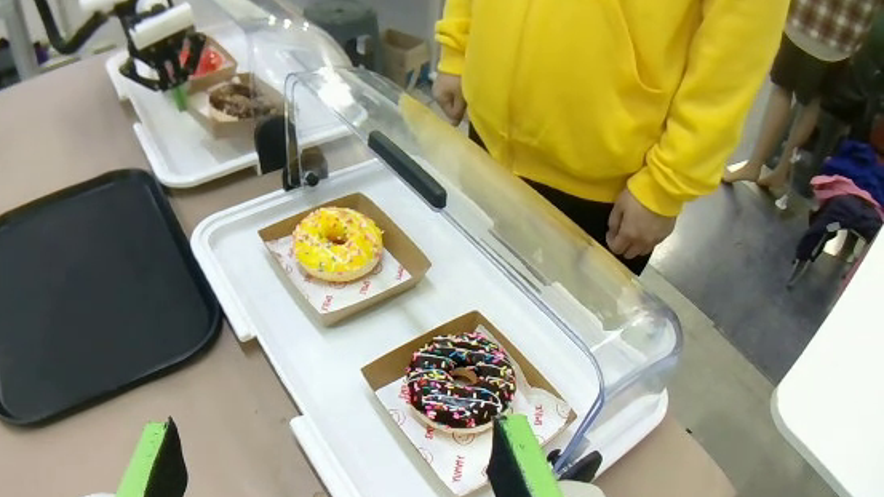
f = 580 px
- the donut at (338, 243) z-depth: 60cm.
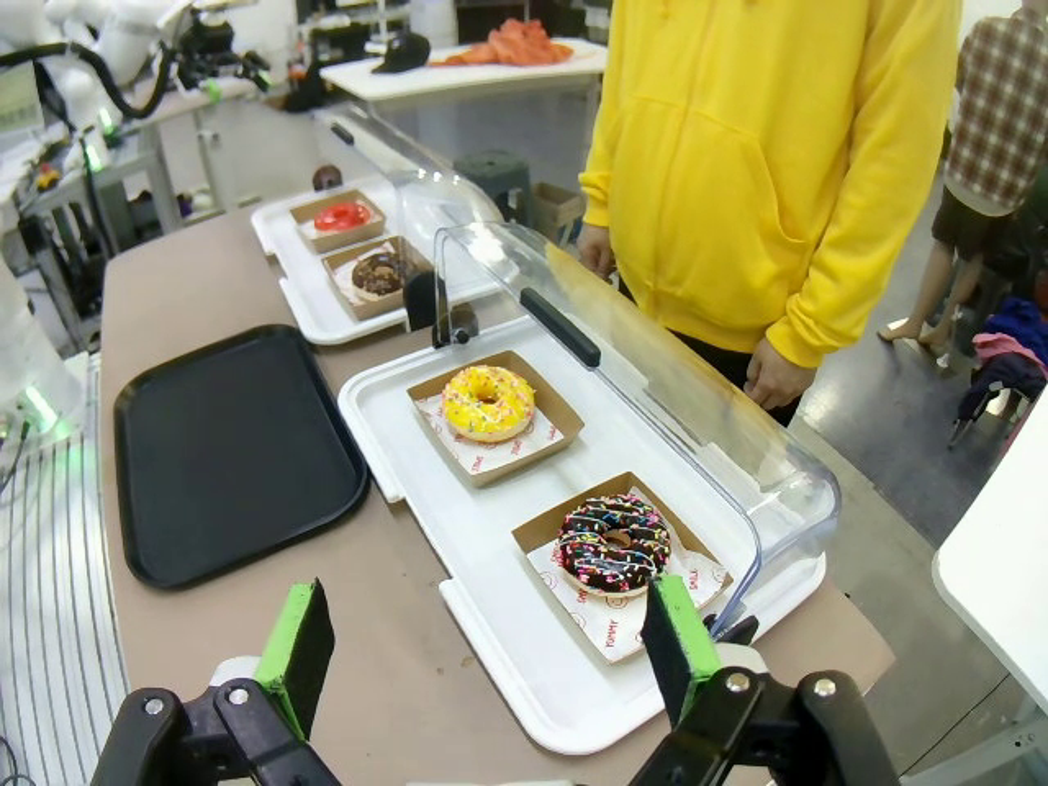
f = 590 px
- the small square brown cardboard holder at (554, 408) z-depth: 60cm.
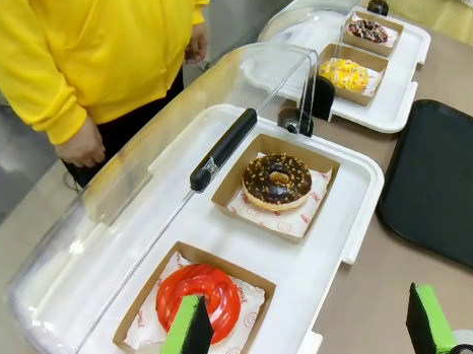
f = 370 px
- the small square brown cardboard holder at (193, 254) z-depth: 42cm.
